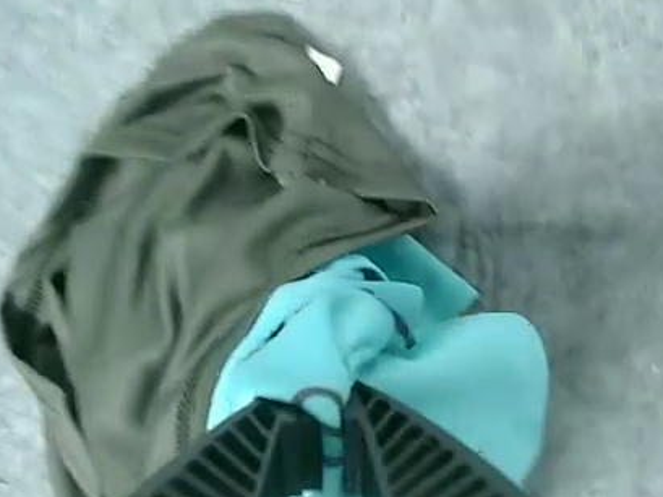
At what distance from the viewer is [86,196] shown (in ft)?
1.084

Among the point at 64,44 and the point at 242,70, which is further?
the point at 64,44

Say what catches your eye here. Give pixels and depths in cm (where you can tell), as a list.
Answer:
- teal shirt [456, 371]
- dark olive shirt [198, 224]: 29.4 cm

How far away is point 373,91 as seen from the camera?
1.041 ft

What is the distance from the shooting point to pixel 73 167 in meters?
0.329

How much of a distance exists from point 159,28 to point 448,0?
13.8cm

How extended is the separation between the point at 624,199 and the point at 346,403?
19.6cm

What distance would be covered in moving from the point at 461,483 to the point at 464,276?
0.653 ft

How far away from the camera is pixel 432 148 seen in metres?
0.305

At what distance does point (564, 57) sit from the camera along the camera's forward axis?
0.296 m

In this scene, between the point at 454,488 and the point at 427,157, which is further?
the point at 427,157

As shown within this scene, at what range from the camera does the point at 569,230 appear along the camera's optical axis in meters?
0.286

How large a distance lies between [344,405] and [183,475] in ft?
0.109

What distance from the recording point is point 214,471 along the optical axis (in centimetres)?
10.4

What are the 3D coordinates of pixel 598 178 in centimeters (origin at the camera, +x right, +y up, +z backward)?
(10.6, 2.8, -28.5)

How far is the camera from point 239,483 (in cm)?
10.5

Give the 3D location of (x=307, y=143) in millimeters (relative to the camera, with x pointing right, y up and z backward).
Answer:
(-10, 42, -295)
